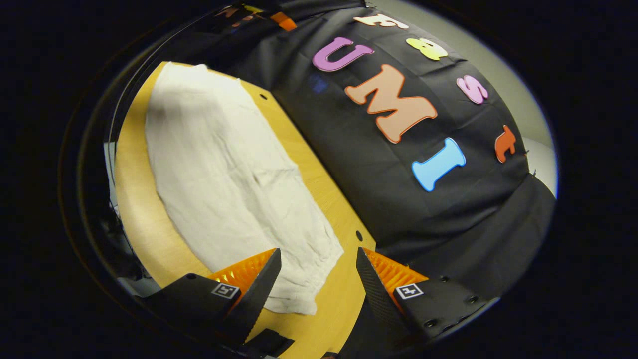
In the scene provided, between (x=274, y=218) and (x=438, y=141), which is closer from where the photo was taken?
(x=274, y=218)

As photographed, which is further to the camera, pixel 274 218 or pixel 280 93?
pixel 280 93

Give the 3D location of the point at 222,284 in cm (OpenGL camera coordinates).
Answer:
(-5.8, -6.8, -6.3)

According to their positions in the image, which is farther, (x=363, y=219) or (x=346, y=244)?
(x=363, y=219)

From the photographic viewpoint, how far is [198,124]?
0.25m

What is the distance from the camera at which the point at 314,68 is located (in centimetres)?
66.3

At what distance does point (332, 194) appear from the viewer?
2.263 feet

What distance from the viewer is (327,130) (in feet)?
2.53

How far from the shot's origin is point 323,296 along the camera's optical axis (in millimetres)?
256

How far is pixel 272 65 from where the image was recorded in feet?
2.31

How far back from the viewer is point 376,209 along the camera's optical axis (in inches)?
28.92

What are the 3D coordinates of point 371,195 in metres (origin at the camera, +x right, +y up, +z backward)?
(0.242, -0.066, -0.728)

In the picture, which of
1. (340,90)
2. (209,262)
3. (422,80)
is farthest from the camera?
(340,90)

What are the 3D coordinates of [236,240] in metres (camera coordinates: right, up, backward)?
(-0.127, -0.098, -0.205)

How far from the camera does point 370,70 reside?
568mm

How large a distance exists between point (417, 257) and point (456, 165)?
0.61m

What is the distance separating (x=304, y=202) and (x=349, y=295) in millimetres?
324

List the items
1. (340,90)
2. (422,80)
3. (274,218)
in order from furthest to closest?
(340,90)
(422,80)
(274,218)

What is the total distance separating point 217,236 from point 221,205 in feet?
0.19

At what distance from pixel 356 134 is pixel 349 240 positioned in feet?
1.73

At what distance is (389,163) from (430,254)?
2.182ft

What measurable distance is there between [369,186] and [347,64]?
727 millimetres

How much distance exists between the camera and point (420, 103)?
1.739 ft
